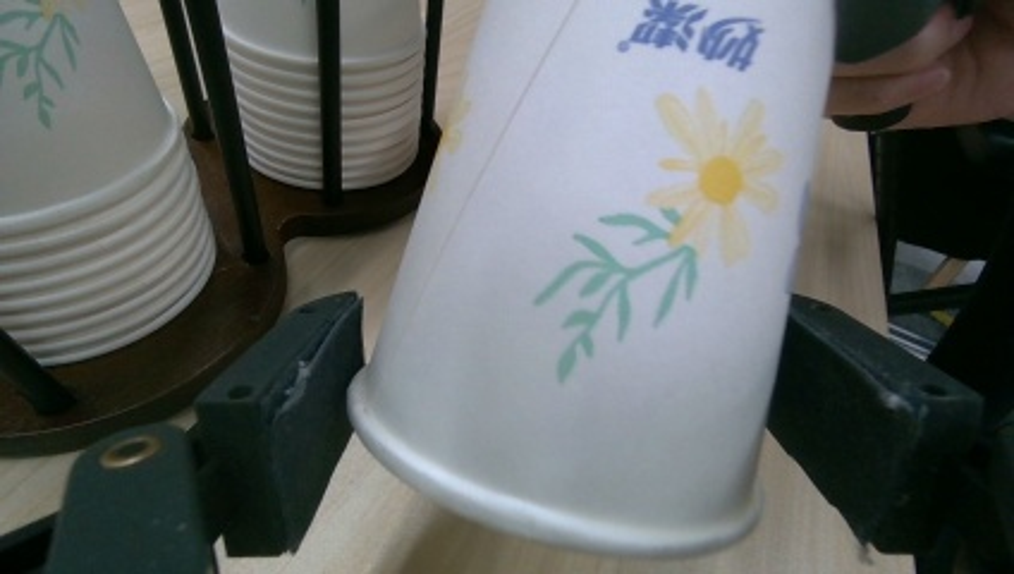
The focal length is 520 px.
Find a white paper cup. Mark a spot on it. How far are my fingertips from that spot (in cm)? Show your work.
Where the fingertips would meet: pixel (551, 321), depth ≈ 11.4 cm
White paper cup: pixel (560, 388), depth ≈ 6.5 cm
Forward = object depth - fingertip depth = 6.5 - 11.4 = -4.9 cm
Right of the fingertips ≈ -0.3 cm
Down from the fingertips ≈ 0.5 cm
Straight-line distance = sqrt(forward^2 + right^2 + down^2) = sqrt((-4.9)^2 + (-0.3)^2 + 0.5^2) = 4.9 cm
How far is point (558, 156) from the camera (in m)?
0.064
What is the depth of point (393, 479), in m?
0.143
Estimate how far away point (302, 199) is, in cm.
19.4
